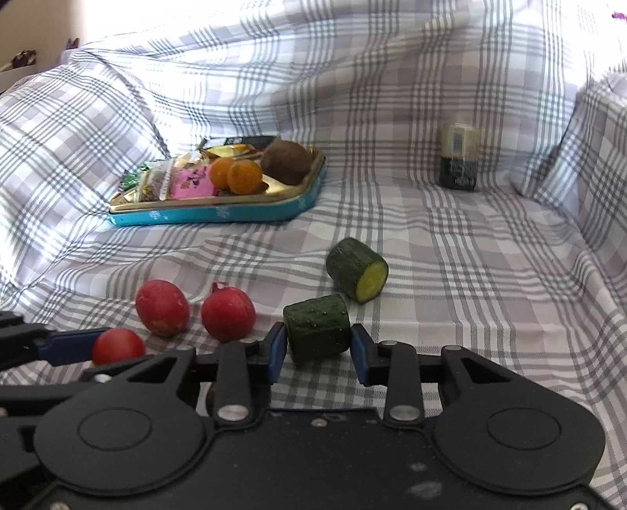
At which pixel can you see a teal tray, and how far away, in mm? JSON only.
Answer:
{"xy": [220, 212], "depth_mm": 296}

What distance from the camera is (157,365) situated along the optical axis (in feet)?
0.238

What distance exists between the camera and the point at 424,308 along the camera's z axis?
19.4 cm

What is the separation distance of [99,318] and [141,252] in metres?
0.103

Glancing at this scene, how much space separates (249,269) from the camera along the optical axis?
0.768ft

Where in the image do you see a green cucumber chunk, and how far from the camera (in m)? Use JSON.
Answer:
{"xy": [318, 328], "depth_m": 0.131}

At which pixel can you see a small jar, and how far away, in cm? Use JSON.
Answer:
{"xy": [459, 157], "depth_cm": 34.3}

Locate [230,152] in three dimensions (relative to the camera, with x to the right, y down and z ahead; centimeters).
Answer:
(-12.9, -15.3, 38.4)

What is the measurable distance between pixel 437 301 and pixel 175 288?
7.32 inches

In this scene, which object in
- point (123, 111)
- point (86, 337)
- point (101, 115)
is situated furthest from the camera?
point (123, 111)

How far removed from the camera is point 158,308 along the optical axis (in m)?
0.168

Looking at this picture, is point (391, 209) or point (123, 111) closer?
point (391, 209)

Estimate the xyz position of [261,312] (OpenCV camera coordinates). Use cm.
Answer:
(-4.1, 3.6, 19.8)

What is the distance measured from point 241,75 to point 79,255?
1.160 feet

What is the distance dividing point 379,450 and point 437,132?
16.68 inches

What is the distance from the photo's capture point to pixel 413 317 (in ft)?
0.617

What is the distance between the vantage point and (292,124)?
1.399ft

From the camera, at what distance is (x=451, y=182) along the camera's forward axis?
1.179ft

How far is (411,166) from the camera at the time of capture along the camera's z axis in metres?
0.412

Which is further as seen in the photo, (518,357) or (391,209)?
(391,209)
